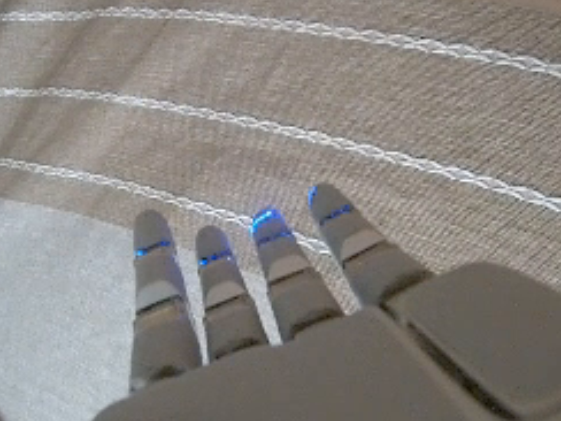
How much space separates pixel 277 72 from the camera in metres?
0.58

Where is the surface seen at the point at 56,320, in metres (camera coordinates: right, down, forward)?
(-0.321, 0.144, 0.697)

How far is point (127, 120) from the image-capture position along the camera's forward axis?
651mm

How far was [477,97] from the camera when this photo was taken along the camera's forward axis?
514mm

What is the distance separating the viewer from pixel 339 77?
1.829 feet

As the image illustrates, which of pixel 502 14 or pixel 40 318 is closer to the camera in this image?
pixel 502 14

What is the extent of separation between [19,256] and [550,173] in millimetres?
675

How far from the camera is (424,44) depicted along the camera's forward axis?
0.53m

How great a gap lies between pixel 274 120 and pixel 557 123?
0.880 feet

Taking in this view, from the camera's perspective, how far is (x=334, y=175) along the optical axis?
0.56 metres

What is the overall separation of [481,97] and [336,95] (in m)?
0.14

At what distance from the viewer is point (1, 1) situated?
2.388 ft

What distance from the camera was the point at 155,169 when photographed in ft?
2.09

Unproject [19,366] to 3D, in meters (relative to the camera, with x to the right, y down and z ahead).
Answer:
(-0.390, 0.214, 0.722)

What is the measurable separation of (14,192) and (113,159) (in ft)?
0.62

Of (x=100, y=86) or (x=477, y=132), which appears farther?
(x=100, y=86)

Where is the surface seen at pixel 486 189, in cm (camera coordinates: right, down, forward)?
(18.9, -1.7, 50.8)

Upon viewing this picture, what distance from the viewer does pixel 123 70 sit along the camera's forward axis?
652 millimetres

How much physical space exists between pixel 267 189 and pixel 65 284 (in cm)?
32.7

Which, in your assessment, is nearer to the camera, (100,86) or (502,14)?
(502,14)

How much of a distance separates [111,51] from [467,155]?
1.465 ft
